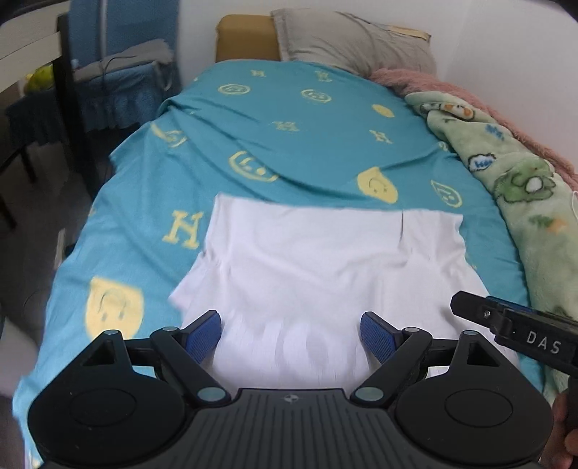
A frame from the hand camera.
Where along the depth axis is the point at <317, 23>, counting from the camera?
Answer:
Approximately 71.4 cm.
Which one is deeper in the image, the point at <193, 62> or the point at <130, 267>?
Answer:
The point at <193, 62>.
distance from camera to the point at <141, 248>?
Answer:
Approximately 24.4 cm.
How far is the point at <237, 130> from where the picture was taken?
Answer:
Approximately 40.7 cm.
